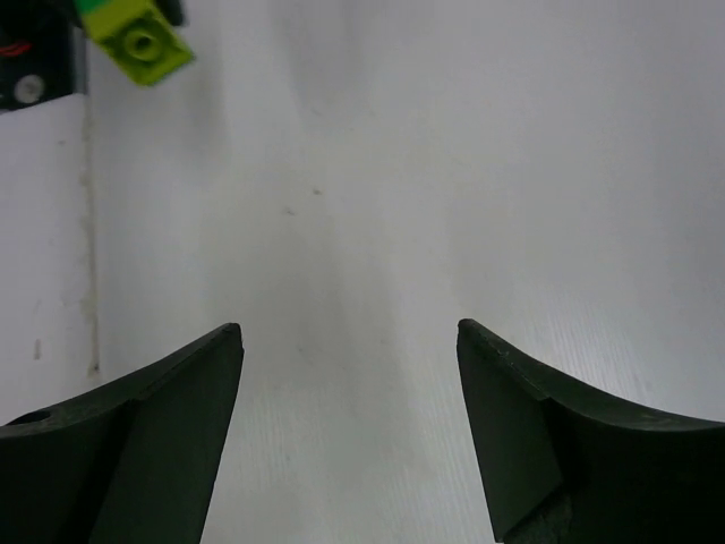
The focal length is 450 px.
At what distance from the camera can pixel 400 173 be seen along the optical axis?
343 mm

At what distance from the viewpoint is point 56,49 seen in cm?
42.5

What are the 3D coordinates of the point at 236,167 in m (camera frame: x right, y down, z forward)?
(-0.107, -0.090, 0.372)

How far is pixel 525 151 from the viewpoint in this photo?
328 millimetres

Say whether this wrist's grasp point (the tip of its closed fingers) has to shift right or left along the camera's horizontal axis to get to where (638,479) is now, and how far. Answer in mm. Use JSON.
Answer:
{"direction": "right", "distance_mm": 38}

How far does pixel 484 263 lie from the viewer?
12.61 inches

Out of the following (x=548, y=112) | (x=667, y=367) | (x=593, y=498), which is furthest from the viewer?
(x=548, y=112)

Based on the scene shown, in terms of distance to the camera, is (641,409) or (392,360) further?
(392,360)

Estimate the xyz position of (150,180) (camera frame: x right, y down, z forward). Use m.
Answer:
(-0.186, -0.082, 0.386)

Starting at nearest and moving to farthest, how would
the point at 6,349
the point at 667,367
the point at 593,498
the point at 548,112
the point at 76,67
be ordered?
the point at 593,498
the point at 667,367
the point at 548,112
the point at 6,349
the point at 76,67

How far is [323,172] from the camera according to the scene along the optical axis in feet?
1.167

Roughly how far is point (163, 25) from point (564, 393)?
0.758 feet

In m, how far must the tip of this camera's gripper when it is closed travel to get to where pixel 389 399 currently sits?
0.182

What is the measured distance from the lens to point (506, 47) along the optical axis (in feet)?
1.130

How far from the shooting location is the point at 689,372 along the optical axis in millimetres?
284

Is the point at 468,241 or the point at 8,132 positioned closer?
the point at 468,241

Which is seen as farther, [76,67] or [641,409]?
[76,67]

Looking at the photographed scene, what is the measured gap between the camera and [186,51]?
0.220 meters

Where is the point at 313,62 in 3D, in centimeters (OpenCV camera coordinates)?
(-4.3, -17.9, 37.5)

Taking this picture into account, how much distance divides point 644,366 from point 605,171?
0.136 meters

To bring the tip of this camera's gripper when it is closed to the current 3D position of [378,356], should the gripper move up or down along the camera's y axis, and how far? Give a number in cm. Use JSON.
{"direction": "down", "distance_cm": 3.9}

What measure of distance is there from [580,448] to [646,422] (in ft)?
0.037

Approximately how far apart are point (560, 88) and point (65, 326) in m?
0.441

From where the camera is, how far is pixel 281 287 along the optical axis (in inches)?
13.63

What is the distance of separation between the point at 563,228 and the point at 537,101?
99 mm

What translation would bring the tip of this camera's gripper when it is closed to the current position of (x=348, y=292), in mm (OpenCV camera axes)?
(-7, -6, 186)

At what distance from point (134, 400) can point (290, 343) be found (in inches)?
10.02
